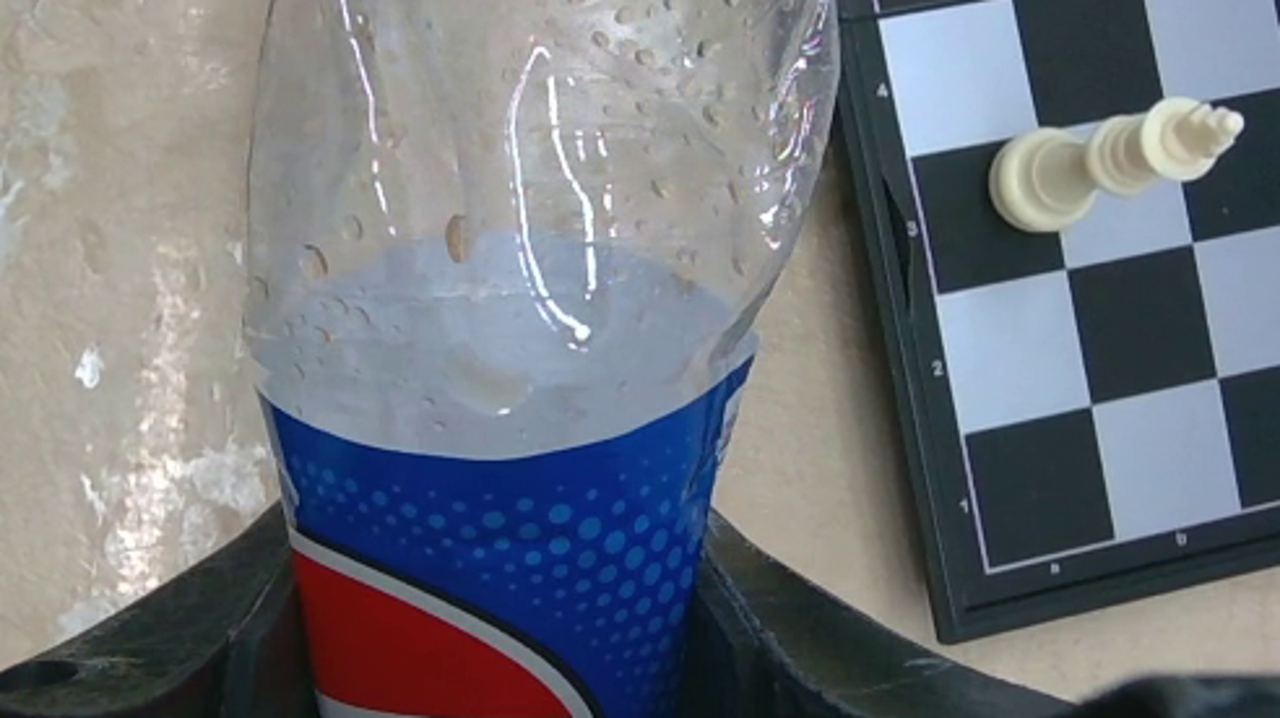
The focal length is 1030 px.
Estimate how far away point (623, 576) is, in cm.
9.1
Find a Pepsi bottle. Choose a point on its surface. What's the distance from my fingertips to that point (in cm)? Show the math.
Where the fingertips would meet: at (500, 485), depth ≈ 14.9 cm
Pepsi bottle: at (550, 84), depth ≈ 8.1 cm
Forward = object depth - fingertip depth = 8.1 - 14.9 = -6.8 cm
Right of the fingertips ≈ 0.5 cm
Down from the fingertips ≈ -4.0 cm
Total distance = √(forward² + right² + down²) = √((-6.8)² + 0.5² + (-4.0)²) = 7.9 cm
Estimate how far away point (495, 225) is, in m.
0.080
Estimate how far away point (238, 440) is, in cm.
25.9
